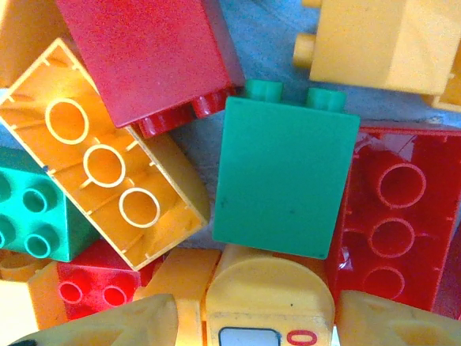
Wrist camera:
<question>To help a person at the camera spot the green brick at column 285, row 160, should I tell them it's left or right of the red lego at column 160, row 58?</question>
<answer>Right.</answer>
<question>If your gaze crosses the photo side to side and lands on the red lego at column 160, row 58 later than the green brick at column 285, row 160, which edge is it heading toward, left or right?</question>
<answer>Left.</answer>
